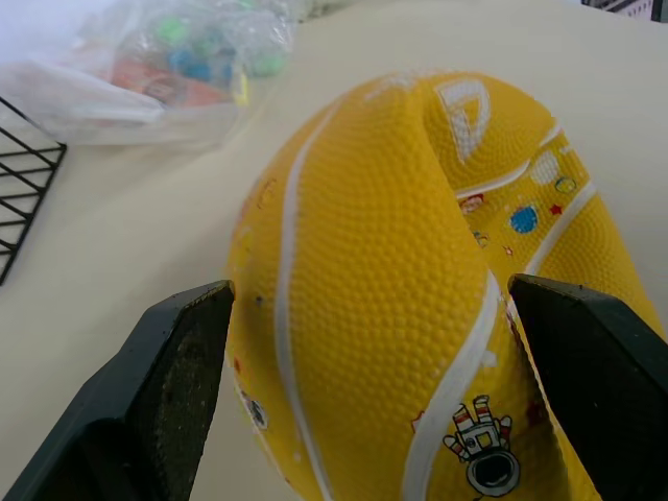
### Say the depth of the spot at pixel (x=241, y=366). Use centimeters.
Approximately 10.7 cm.

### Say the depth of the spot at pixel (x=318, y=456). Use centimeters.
Approximately 9.1 cm.

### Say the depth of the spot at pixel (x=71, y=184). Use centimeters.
Approximately 33.0 cm.

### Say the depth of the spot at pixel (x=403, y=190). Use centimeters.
Approximately 8.4 cm.

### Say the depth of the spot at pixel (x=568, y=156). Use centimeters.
Approximately 13.8 cm.

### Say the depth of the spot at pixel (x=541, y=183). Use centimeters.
Approximately 13.6 cm.

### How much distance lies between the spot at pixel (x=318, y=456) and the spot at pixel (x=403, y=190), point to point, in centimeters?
Approximately 6.1 cm.

